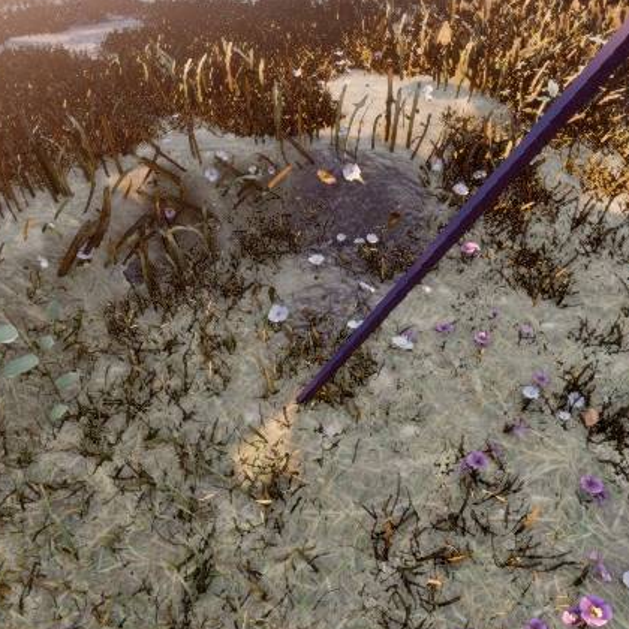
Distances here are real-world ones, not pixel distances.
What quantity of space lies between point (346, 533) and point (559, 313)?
408 centimetres

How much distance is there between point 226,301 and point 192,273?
659mm

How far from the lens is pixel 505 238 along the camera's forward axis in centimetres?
703

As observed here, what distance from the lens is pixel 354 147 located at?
859cm

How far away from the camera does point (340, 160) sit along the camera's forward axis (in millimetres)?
8224

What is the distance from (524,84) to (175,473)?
10716 mm

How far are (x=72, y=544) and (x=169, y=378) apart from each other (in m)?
1.93

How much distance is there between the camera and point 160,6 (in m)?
23.4

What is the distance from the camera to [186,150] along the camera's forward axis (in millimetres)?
8871

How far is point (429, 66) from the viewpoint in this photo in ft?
39.8

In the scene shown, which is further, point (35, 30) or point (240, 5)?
point (240, 5)

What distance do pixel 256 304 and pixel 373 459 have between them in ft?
9.13

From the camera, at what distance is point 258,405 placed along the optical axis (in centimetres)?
542

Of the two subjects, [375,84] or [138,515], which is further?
[375,84]

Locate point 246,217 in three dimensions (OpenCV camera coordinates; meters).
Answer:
(-1.12, -1.66, 8.50)

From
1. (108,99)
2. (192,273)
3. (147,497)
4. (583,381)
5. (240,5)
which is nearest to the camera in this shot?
(147,497)

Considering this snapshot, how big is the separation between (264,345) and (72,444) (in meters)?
2.32

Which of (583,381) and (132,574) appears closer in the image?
(132,574)

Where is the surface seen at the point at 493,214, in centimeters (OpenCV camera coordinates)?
(285, -157, 735)

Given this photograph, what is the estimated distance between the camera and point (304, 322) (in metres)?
6.49

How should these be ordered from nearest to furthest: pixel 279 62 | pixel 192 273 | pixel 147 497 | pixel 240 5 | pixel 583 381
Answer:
pixel 147 497
pixel 583 381
pixel 192 273
pixel 279 62
pixel 240 5

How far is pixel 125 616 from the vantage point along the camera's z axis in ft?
12.6

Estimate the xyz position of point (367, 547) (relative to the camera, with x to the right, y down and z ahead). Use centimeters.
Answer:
(47, 200, 401)
